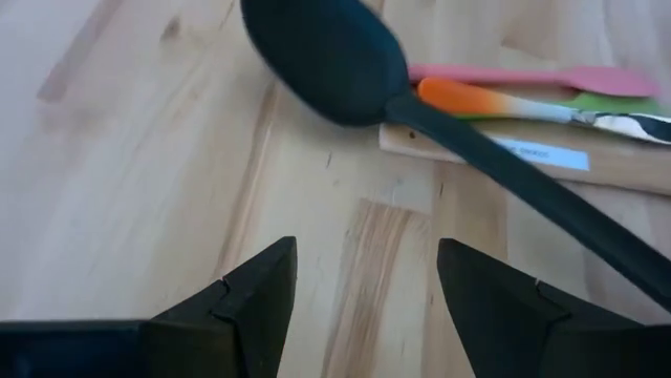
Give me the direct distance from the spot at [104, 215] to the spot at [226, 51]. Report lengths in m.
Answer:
0.116
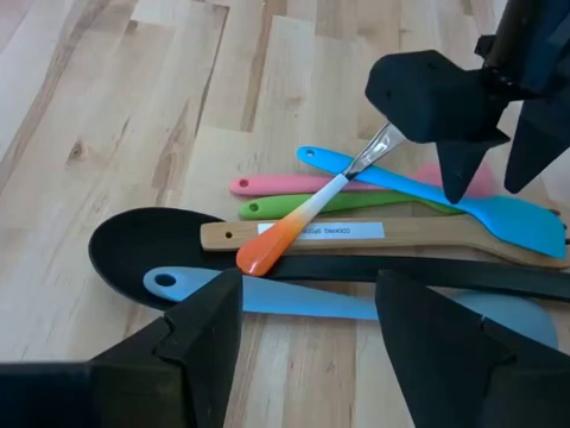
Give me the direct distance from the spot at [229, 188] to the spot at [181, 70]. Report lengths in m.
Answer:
0.134
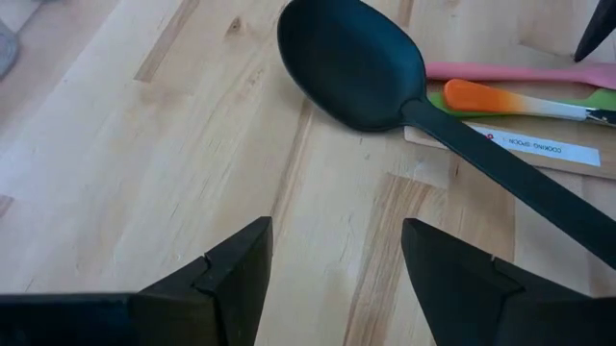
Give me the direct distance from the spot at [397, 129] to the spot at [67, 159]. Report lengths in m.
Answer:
0.205
